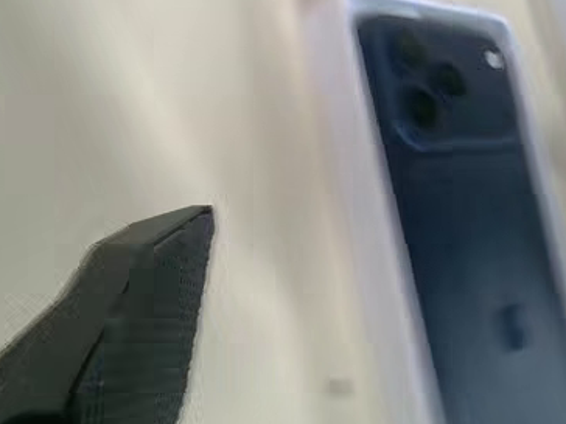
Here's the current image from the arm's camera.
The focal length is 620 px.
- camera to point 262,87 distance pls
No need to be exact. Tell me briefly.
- Maybe 0.17 meters.
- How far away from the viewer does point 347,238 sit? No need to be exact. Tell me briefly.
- About 0.18 meters from the camera.
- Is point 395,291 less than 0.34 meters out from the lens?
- yep
